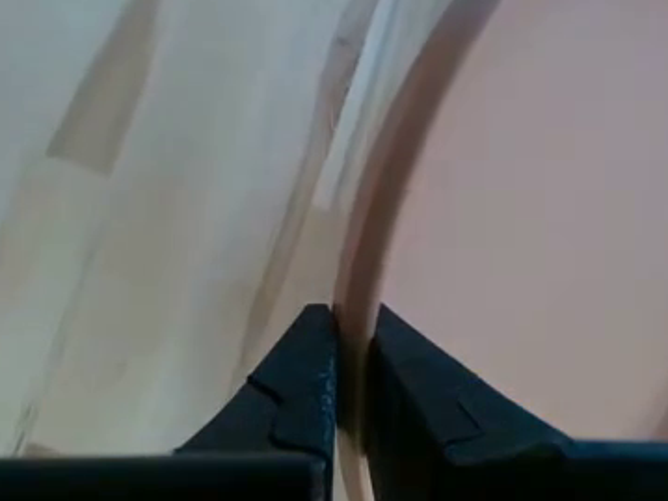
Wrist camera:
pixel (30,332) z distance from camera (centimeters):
26.8
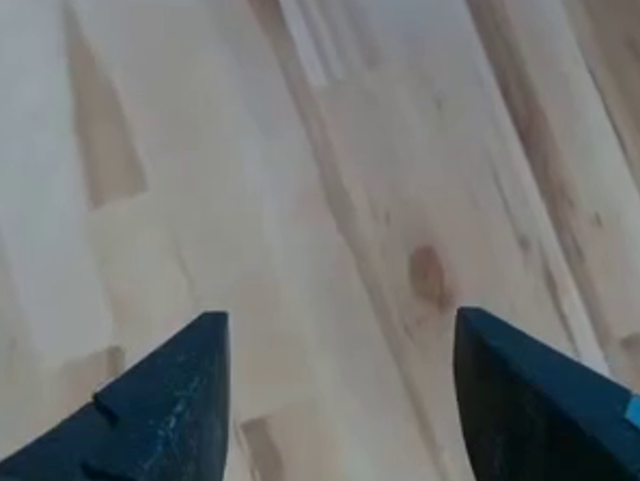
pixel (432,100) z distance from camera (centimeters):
35.2
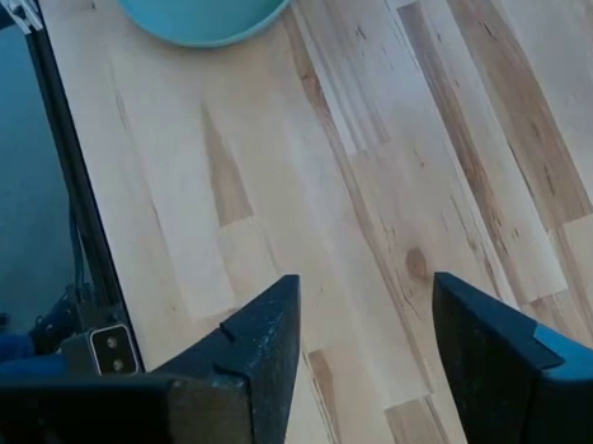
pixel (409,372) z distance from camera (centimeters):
33.1
